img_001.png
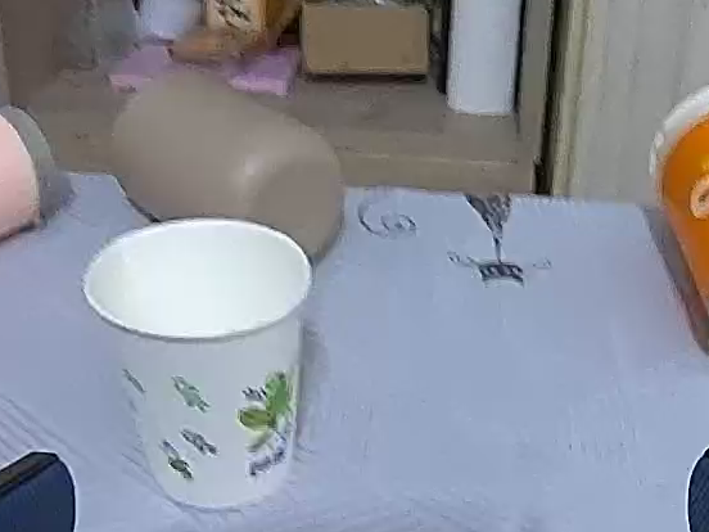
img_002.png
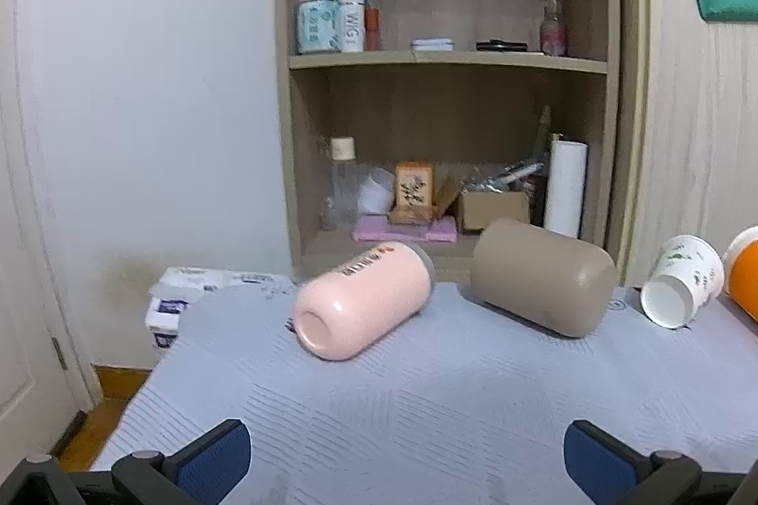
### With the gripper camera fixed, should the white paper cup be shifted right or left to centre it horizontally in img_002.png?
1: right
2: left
2

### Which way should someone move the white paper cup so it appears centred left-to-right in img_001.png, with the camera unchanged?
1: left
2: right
2

